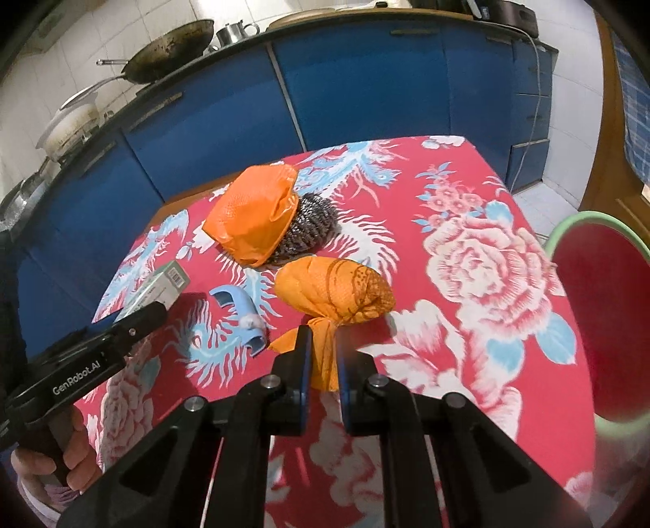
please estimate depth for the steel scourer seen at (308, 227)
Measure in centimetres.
19.5
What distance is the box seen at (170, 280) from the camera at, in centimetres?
17.6
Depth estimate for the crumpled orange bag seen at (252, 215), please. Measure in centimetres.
20.2
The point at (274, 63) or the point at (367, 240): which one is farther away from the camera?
point at (274, 63)
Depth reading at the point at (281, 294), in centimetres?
13.2
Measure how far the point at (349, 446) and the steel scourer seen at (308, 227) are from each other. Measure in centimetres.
15.7
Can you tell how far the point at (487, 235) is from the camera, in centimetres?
17.2
